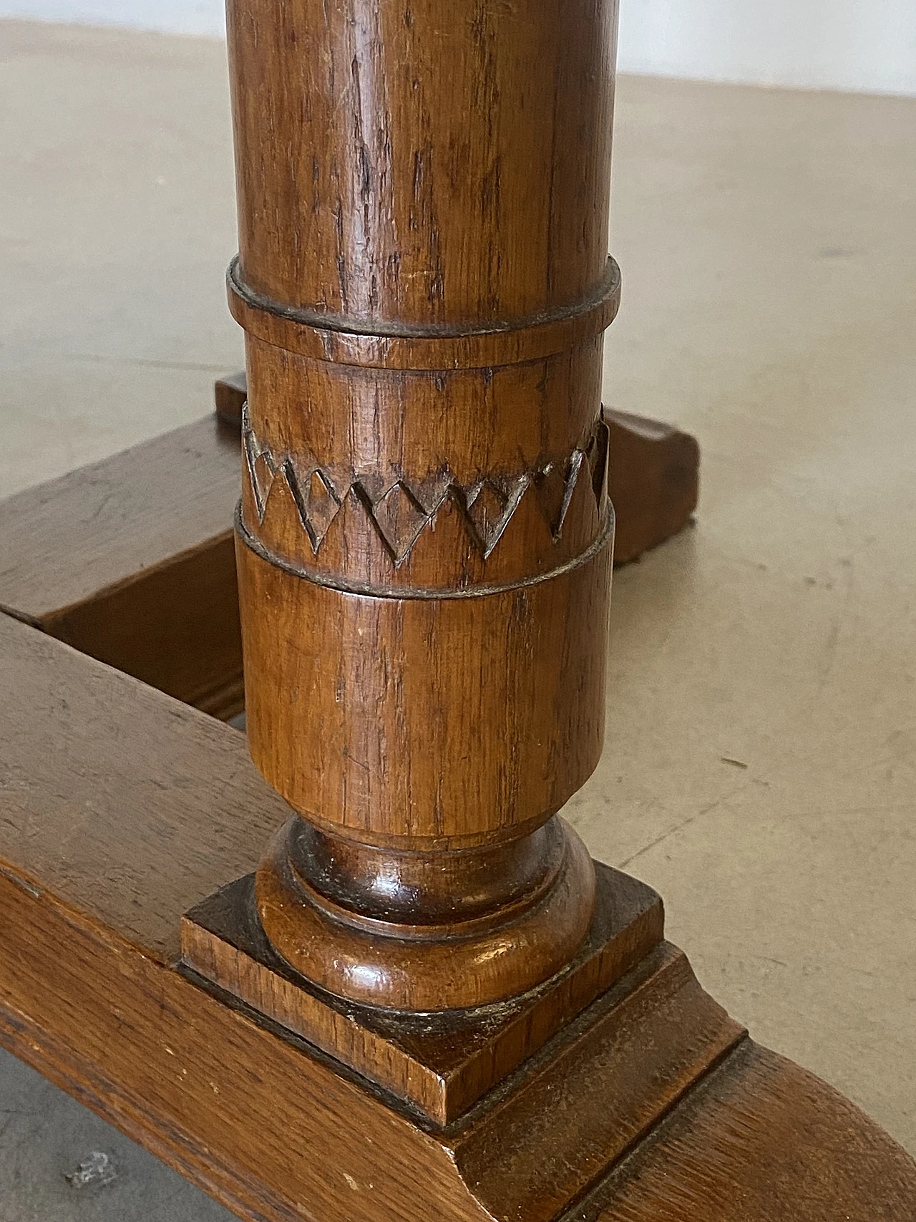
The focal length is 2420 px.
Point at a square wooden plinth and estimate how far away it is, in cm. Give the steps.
Position in the image: (420, 1042)
Edge pixels: (186, 966), (632, 966)
Size in the image = 632 − 186 = 446 px
Actual size ≈ 12.7 cm
Distance = focal length × actual size ÷ size in the image = 2420 × 12.7 ÷ 446 = 68.9 cm
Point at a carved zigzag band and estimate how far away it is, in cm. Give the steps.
Position in the image: (420, 502)
Edge pixels: (252, 490), (596, 495)
Size in the image = √((596 − 252)² + (495 − 490)²) = 344 px
Actual size ≈ 8.7 cm
Distance = focal length × actual size ÷ size in the image = 2420 × 8.7 ÷ 344 = 61.2 cm
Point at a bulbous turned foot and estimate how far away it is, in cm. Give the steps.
Position in the image: (426, 915)
Edge pixels: (257, 913), (590, 915)
Size in the image = √((590 − 257)² + (915 − 913)²) = 333 px
Actual size ≈ 9.4 cm
Distance = focal length × actual size ÷ size in the image = 2420 × 9.4 ÷ 333 = 68.3 cm
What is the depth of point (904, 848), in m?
0.952
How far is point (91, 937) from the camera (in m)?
0.737
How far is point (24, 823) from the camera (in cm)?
78.3
